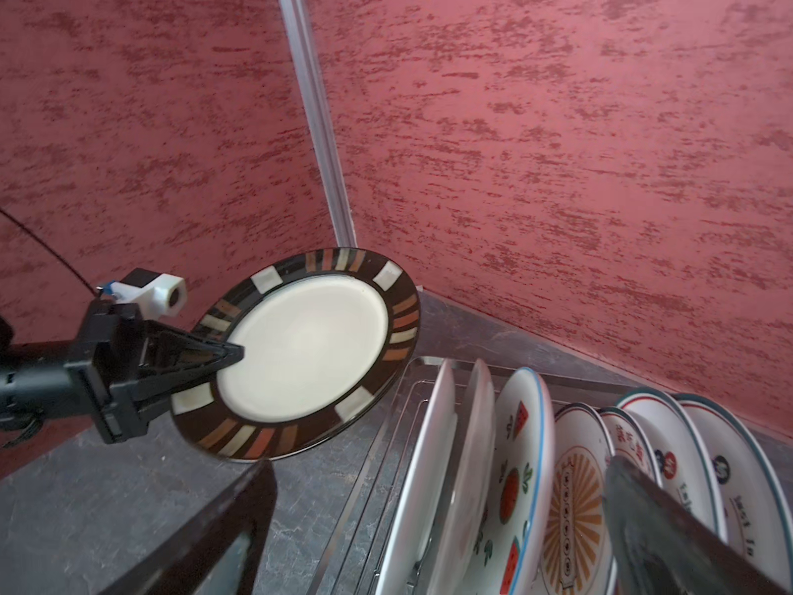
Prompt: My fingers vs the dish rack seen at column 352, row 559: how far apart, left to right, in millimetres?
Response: Left: 84 mm.

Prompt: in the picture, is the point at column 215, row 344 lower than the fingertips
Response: No.

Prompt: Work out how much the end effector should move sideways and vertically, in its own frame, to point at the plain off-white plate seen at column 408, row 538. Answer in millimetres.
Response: Left: 15 mm, down: 143 mm.

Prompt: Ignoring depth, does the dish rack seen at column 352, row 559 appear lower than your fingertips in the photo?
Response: Yes.

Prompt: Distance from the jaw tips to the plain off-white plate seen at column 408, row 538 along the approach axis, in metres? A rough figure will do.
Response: About 0.06 m.

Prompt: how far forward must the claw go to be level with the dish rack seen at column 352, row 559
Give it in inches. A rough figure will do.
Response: About 5 in.

